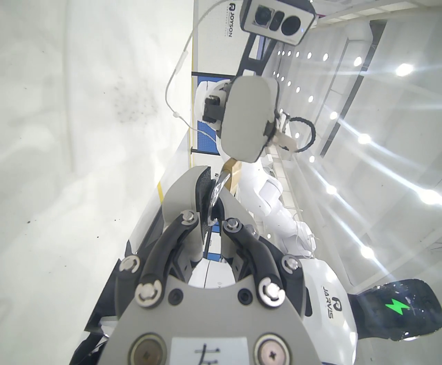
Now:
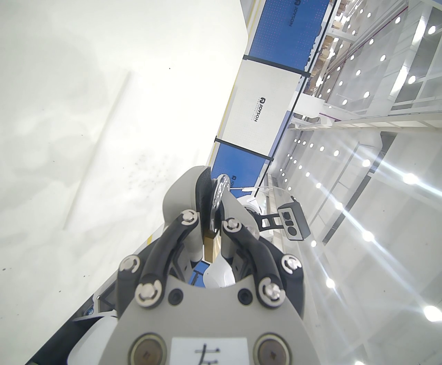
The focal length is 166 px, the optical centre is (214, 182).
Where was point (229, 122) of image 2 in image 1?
[201, 47]
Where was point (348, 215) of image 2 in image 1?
[343, 123]
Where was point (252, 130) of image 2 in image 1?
[229, 48]
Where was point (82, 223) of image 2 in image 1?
[89, 163]
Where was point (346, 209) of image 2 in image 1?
[341, 117]
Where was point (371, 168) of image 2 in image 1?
[363, 66]
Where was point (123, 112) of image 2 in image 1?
[79, 16]
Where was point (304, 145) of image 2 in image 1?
[289, 56]
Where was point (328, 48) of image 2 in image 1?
out of view
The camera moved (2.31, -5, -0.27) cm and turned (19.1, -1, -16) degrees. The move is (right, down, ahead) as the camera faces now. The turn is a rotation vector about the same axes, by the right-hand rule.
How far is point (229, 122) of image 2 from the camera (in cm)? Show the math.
Match in image 1: (201, 47)
Lens distortion: too large to triangulate
Depth ~ 298.8 cm
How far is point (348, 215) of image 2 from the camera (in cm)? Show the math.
Match in image 1: (343, 123)
Lens distortion: too large to triangulate
Depth ~ 756.4 cm
